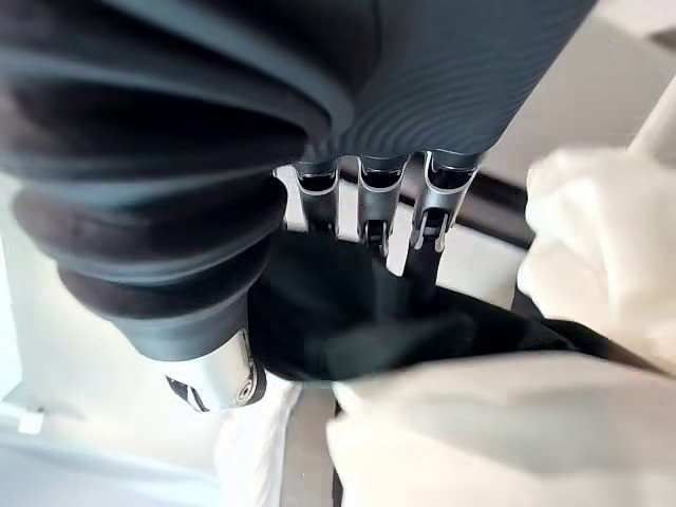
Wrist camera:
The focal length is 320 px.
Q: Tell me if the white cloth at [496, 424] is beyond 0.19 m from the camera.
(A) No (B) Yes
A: A
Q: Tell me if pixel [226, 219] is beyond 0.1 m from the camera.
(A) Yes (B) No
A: B
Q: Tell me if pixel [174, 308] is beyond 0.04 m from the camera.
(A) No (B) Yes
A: B
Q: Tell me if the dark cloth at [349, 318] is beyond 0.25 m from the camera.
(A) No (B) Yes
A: A
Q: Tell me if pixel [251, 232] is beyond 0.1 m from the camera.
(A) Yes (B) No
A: B
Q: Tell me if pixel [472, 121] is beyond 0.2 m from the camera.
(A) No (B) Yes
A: A
